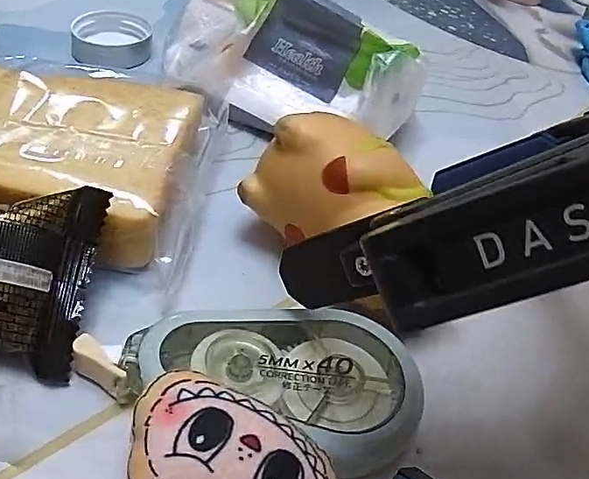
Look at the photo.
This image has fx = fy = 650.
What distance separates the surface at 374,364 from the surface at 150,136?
~0.110 m
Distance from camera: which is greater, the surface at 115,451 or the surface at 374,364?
the surface at 374,364
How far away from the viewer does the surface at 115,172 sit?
~0.208 m
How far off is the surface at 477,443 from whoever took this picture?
~0.195 m
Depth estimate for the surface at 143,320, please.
~0.199 m
